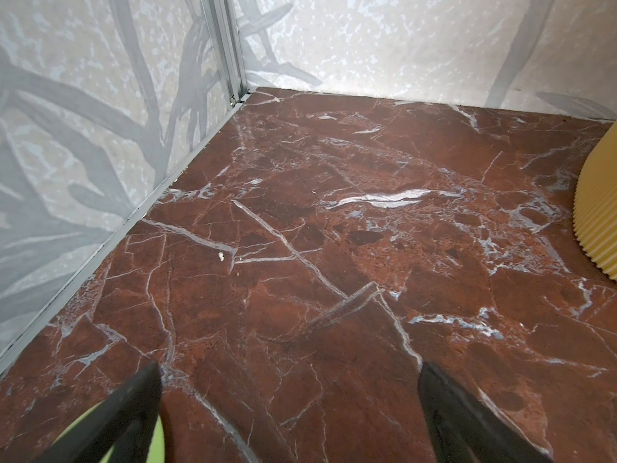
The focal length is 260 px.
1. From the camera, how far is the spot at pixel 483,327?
The depth is 17.7 cm.
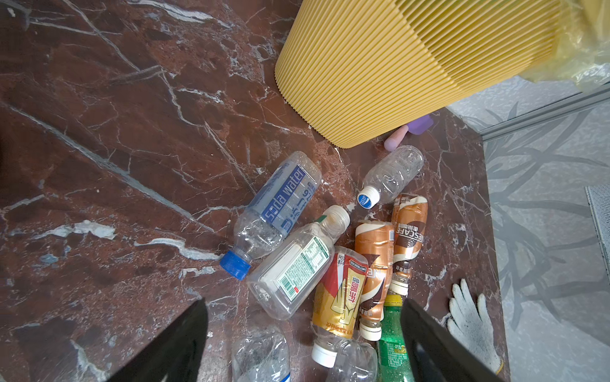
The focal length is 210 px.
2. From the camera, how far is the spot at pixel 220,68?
The depth is 30.9 cm.
